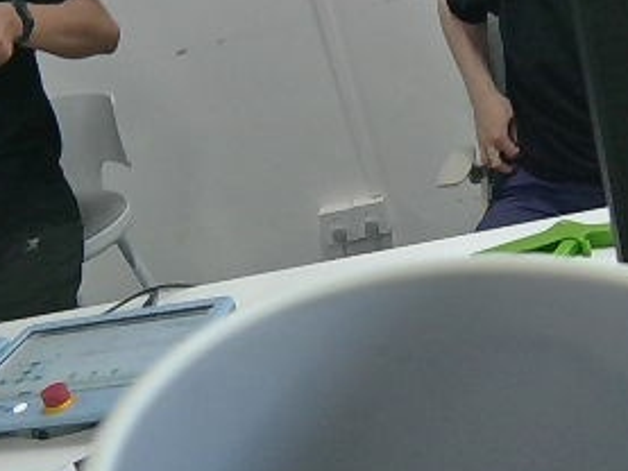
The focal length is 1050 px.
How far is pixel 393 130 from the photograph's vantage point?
255.3cm

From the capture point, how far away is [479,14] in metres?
1.86

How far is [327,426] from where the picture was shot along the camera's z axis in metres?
0.14

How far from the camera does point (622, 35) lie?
50.3 centimetres

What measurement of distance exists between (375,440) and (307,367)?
16 mm

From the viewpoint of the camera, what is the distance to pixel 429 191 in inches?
102.51

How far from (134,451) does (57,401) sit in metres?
1.02

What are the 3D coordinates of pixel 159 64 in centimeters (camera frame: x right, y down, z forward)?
(-37.4, -41.7, 256.5)

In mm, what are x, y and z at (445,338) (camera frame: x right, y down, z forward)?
(18, 14, 140)

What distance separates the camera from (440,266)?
137mm

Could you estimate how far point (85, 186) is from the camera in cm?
201.9

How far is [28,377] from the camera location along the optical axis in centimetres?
120.4

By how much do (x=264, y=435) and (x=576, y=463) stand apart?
0.04 m

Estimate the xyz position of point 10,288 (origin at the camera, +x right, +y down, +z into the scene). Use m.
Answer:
(-0.482, 0.084, 1.702)

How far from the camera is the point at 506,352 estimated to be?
14.0 centimetres

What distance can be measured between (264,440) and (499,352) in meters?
0.03
